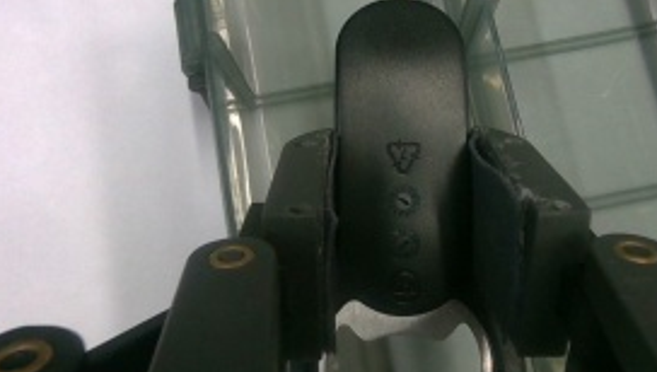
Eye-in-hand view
Q: Measure the straight-line distance from the black bottle opener near (402, 114) to point (349, 66).
A: That's roughly 0.013 meters.
Q: Point (518, 42) vs point (349, 66), which is nearer the lens?
A: Point (349, 66) is nearer the lens.
Q: In terms of depth, which comes first from the camera: point (59, 281) or the black bottle opener near (402, 114)?
A: The black bottle opener near (402, 114).
Q: Is point (646, 66) located more distant from the camera compared to point (542, 179)?
A: Yes.
Q: Say which is nearer to the lens: point (407, 358) or point (440, 312).
A: Closer: point (440, 312)
